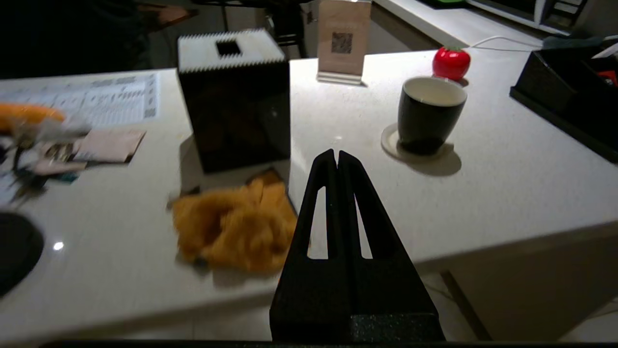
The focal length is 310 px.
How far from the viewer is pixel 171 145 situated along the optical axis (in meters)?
0.49

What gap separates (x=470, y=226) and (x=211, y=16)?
70.00 inches

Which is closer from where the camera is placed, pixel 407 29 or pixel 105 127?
pixel 105 127

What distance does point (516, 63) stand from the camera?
76.4cm

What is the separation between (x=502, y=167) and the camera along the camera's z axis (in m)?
0.48

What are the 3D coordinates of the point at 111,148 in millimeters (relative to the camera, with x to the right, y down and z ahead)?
(-300, -47, 470)

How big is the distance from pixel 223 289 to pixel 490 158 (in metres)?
0.44

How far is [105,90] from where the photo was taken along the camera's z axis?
63.9 cm

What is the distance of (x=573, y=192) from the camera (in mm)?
438

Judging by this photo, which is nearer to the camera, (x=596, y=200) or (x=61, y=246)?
(x=61, y=246)

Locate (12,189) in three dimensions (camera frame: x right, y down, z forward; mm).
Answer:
(-370, 12, 386)

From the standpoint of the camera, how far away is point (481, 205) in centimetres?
41.9

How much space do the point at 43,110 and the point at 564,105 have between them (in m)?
0.86

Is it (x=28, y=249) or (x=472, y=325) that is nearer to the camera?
(x=28, y=249)

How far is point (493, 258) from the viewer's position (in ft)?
1.22

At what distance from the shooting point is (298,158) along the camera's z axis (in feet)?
1.59

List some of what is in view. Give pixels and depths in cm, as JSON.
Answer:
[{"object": "cup", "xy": [428, 113], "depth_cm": 43.2}]

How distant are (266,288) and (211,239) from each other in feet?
0.24
